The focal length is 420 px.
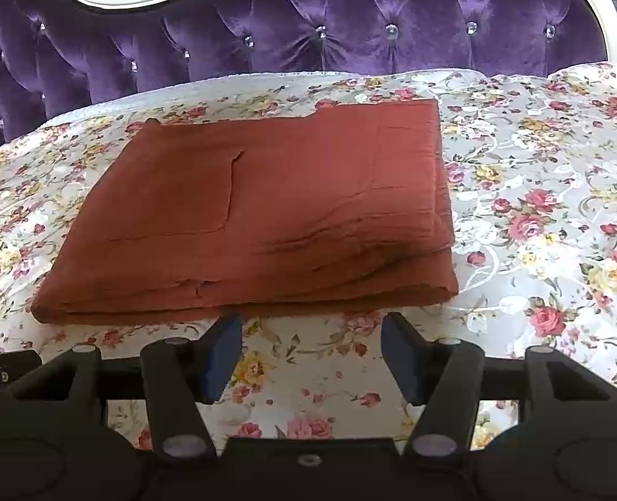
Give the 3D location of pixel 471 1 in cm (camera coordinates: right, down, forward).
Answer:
(19.1, -28.8, 40.6)

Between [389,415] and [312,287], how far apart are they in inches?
3.33

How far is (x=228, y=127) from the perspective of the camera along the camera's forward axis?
0.370m

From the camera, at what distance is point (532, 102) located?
14.98 inches

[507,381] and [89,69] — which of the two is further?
[89,69]

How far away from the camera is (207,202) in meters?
0.303

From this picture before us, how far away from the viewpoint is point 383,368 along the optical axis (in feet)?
0.712

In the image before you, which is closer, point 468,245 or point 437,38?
point 468,245

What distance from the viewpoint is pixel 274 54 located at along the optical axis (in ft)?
1.641

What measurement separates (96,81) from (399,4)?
0.468 meters

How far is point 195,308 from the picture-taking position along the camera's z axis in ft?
0.853

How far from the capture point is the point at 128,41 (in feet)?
1.758

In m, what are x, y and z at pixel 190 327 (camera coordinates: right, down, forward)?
(-0.075, 0.050, 0.259)

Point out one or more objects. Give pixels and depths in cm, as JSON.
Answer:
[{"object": "bedspread", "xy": [592, 222], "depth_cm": 25.2}]

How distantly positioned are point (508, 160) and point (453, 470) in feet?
1.047

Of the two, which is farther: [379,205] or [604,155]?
[604,155]

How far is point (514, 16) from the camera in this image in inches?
15.82

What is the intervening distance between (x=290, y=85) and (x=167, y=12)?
22.7 cm
